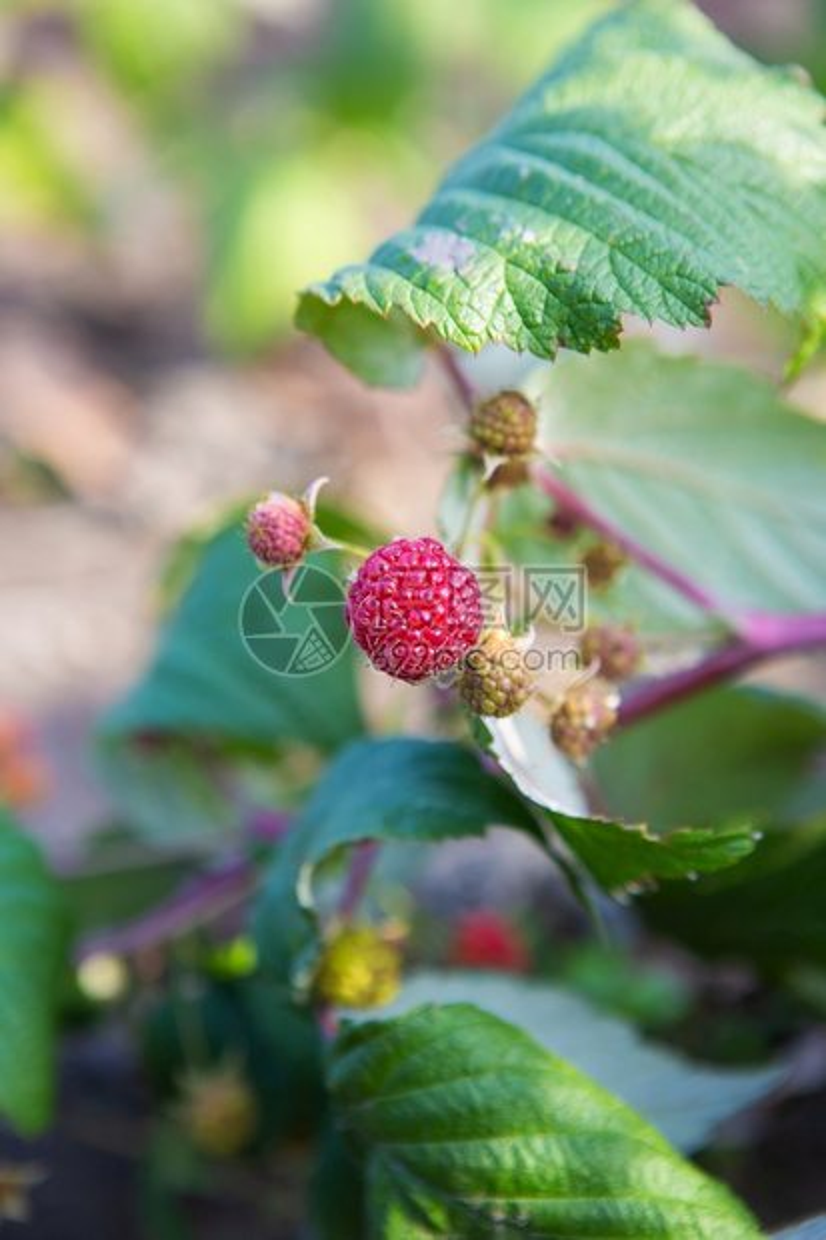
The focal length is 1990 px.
> How wide does the ripe red raspberry near 415,609 measure?
1.5 centimeters.
> Can you estimate how wide the unripe green raspberry near 219,1111 actually is?
1.2 centimeters.
> The ripe red raspberry near 415,609 to the unripe green raspberry near 219,1111, how far?
12.6 centimeters.
